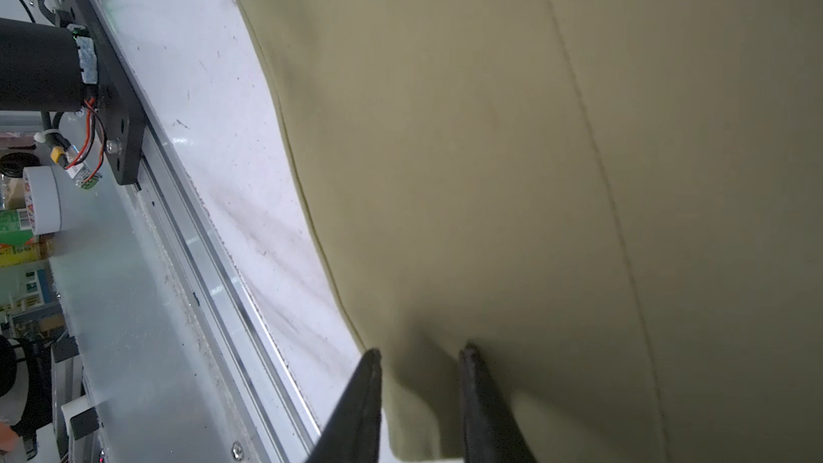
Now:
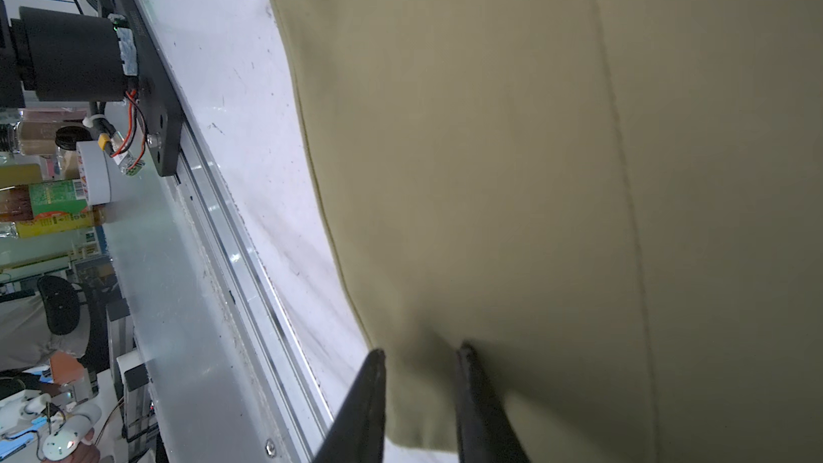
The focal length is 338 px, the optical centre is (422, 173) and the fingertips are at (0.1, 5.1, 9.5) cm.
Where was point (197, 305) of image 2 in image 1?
[158, 317]
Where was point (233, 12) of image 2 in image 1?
[198, 7]
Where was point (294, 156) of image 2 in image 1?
[260, 135]
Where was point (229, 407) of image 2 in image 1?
[190, 420]
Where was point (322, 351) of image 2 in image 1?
[291, 328]
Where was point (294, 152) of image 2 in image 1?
[260, 131]
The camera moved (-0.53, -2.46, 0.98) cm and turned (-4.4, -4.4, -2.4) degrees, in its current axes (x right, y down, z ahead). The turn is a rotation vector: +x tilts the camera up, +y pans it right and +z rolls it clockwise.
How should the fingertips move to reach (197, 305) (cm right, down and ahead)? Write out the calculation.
Same point in image 1: (158, 317)
Lens distortion: small
Corrected for the turn = (158, 317) rotated by (4.4, 4.4, 2.4) degrees = (199, 271)
Disparity in y = 271 - 305 = -34 px
Pixels from centre = 271 - 173 = 98 px
Depth = (focal length × move down - pixels from centre × move ahead) / disparity = (338 × (-2.46) - 98 × 0.98) / (-34) = (-831.48 - 96.04) / (-34) = -927.52 / (-34) = 27.3 cm
Right of the camera ≈ -18.1 cm
Down from the camera ≈ 9.9 cm
Offset = (right, down, depth) - fingertips = (-18.1, 9.9, 27.3) - (0.1, 5.1, 9.5) = (-18.2, 4.8, 17.8) cm
Between the fingers? no
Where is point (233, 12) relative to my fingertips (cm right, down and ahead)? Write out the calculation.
Same point in image 1: (198, 7)
Lens distortion: small
Corrected for the turn = (198, 7) rotated by (4.4, 4.4, 2.4) degrees = (233, -27)
Disparity in y = -27 - 12 = -39 px
Pixels from centre = -27 - 173 = -200 px
Depth = (focal length × move down - pixels from centre × move ahead) / disparity = (338 × (-2.46) - (-200) × 0.98) / (-39) = (-831.48 - (-196)) / (-39) = -635.48 / (-39) = 16.3 cm
Right of the camera ≈ -9.1 cm
Down from the camera ≈ -7.3 cm
Offset = (right, down, depth) - fingertips = (-9.1, -7.3, 16.3) - (0.1, 5.1, 9.5) = (-9.2, -12.4, 6.8) cm
Between the fingers? no
